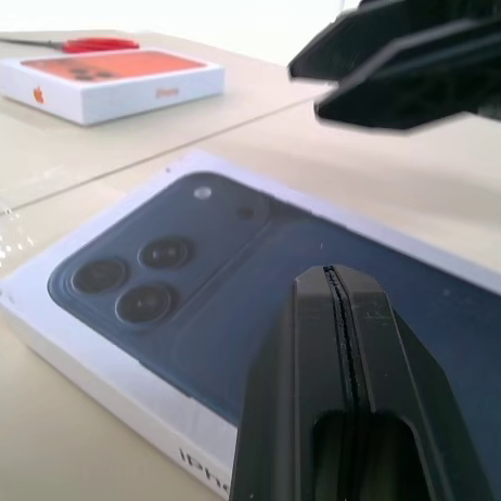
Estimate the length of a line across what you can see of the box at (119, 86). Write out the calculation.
True span: about 19.9 cm
Endpoints: (2, 95), (224, 79)
Span in the image = sqrt((224 - 2)^2 + (95 - 79)^2) = 223 px
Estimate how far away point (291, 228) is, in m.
0.16
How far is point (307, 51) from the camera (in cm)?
15.8
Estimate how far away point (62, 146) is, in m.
0.28
